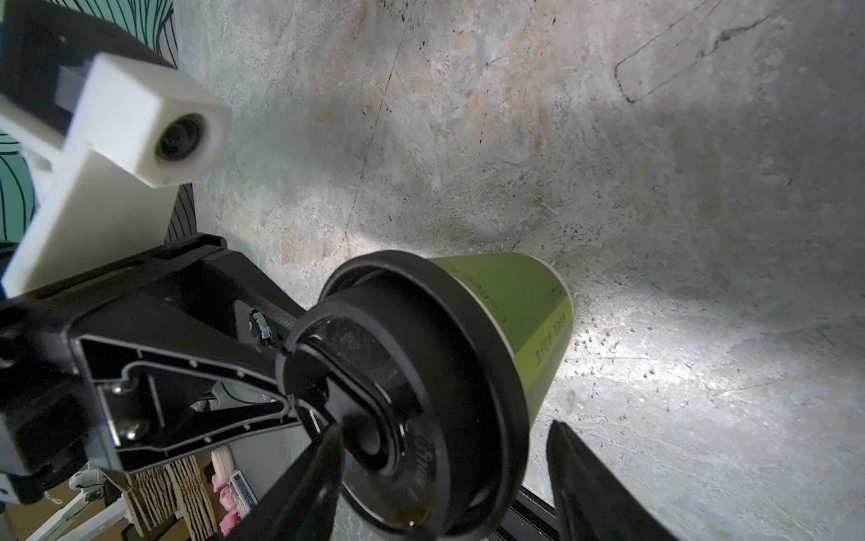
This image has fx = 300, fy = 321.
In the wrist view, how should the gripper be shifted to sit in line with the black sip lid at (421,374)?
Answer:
left: 0.4 cm / up: 3.7 cm
